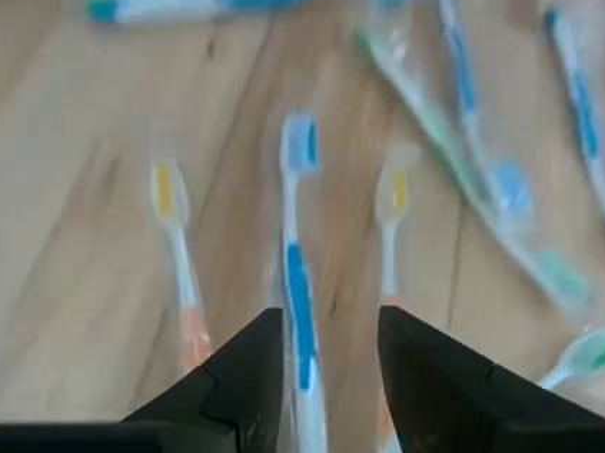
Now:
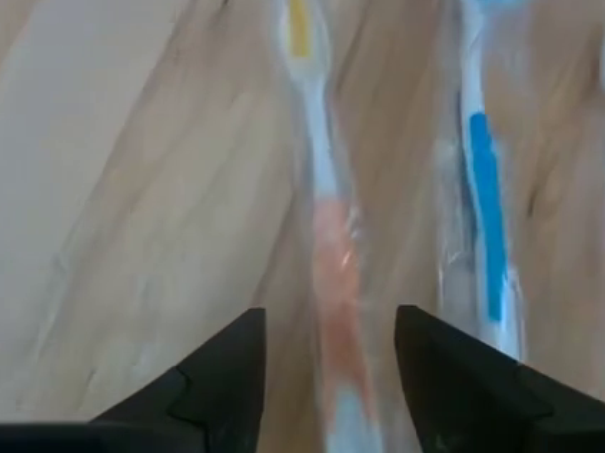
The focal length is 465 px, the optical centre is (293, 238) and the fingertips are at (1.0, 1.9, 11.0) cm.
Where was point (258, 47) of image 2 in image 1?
[136, 205]
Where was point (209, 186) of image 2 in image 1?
[101, 307]
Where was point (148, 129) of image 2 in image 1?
[53, 266]
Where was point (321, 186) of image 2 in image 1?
[185, 300]
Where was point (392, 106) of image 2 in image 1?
[234, 243]
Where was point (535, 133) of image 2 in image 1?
[333, 258]
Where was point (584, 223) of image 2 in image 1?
[368, 318]
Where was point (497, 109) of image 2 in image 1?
[306, 242]
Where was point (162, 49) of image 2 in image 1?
[62, 206]
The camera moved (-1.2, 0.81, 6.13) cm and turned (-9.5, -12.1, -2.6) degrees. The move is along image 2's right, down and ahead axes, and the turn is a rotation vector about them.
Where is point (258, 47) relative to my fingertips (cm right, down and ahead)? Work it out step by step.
In image 1: (136, 205)
Lens distortion: small
Without the rotation = (136, 205) rotated by (9.5, 12.1, 2.6) degrees = (240, 124)
Shift in y = 124 − 47 = 77 px
Pixels from centre = 124 − 238 = -114 px
Depth = (focal length × move down − pixels from centre × move ahead) ÷ shift = (465 × 0.81 − (-114) × 6.13) ÷ 77 = (376.65 − (-698.82)) ÷ 77 = 1075.47 ÷ 77 = 14.0 cm
Right of the camera = (x − centre x) × depth ÷ focal length = (258 − 293) × 14.0 ÷ 465 = -1.1 cm
Down from the camera = (y − centre y) × depth ÷ focal length = (47 − 238) × 14.0 ÷ 465 = -5.8 cm
From the fingertips = (right, down, depth) − fingertips = (-1.1, -5.8, 14.0) − (1.0, 1.9, 11.0) = (-2.1, -7.7, 3.0) cm
Would the fingertips close on that exact spot? no
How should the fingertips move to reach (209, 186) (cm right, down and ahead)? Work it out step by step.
In image 1: (101, 307)
Lens distortion: small
Without the rotation = (101, 307) rotated by (9.5, 12.1, 2.6) degrees = (209, 221)
Shift in y = 221 − 186 = 35 px
Pixels from centre = 221 − 238 = -17 px
Depth = (focal length × move down − pixels from centre × move ahead) ÷ shift = (465 × 0.81 − (-17) × 6.13) ÷ 35 = (376.65 − (-104.21)) ÷ 35 = 480.86 ÷ 35 = 13.7 cm
Right of the camera = (x − centre x) × depth ÷ focal length = (209 − 293) × 13.7 ÷ 465 = -2.5 cm
Down from the camera = (y − centre y) × depth ÷ focal length = (186 − 238) × 13.7 ÷ 465 = -1.5 cm
From the fingertips = (right, down, depth) − fingertips = (-2.5, -1.5, 13.7) − (1.0, 1.9, 11.0) = (-3.5, -3.4, 2.7) cm
Would the fingertips close on that exact spot? no
